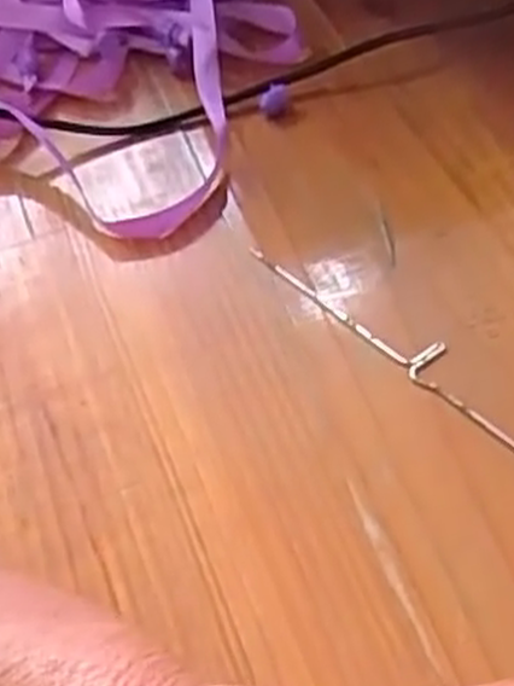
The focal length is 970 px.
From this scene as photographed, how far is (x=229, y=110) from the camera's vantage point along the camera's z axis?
15.19 inches

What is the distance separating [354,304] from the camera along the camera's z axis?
0.31 metres

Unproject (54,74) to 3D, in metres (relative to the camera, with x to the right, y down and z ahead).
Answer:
(-0.080, -0.106, 0.416)

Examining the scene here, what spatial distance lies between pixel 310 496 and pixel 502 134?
0.580 ft

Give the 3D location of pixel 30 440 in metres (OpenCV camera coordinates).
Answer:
(-0.067, 0.029, 0.295)

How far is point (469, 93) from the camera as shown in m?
0.39

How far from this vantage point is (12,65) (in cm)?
42.8

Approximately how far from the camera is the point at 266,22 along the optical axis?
1.380 ft

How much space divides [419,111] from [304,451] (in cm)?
16.3

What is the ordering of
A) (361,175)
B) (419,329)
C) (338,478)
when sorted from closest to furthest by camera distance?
(338,478) < (419,329) < (361,175)

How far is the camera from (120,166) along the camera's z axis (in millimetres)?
374

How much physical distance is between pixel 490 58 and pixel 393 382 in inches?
6.87

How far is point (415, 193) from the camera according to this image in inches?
13.77

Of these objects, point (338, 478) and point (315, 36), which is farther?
point (315, 36)

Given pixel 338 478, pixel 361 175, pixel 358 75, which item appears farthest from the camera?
pixel 358 75

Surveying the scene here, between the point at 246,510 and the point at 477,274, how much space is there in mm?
111

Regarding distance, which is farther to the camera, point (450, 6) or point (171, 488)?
point (450, 6)

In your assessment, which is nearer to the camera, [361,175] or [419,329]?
[419,329]

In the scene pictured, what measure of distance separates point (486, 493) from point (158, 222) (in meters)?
0.15

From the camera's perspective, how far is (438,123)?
0.37 meters

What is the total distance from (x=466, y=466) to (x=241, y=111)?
0.18m

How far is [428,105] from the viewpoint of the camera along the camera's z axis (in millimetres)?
383

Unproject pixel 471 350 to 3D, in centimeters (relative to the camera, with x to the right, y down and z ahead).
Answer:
(6.6, 0.2, 29.5)
